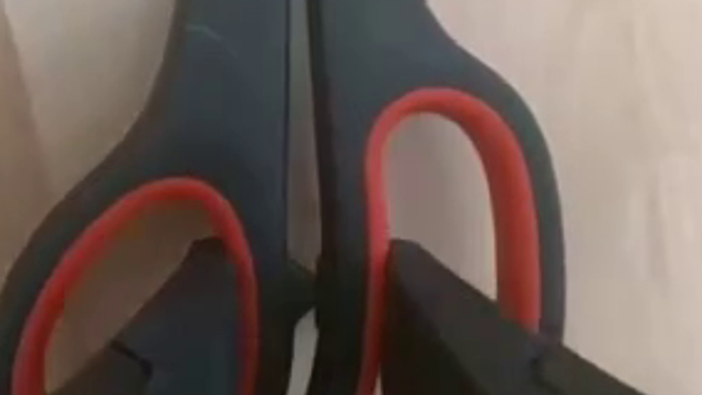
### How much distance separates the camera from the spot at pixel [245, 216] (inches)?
Approximately 3.7 in.

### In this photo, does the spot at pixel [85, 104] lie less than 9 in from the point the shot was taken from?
Yes.

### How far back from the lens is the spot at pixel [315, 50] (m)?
Approximately 0.100 m.

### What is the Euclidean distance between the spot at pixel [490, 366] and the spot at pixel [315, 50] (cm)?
Approximately 4.4 cm.

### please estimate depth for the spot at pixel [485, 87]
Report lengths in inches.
Approximately 4.1 in.

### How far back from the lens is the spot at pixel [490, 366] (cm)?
Approximately 7.5 cm.

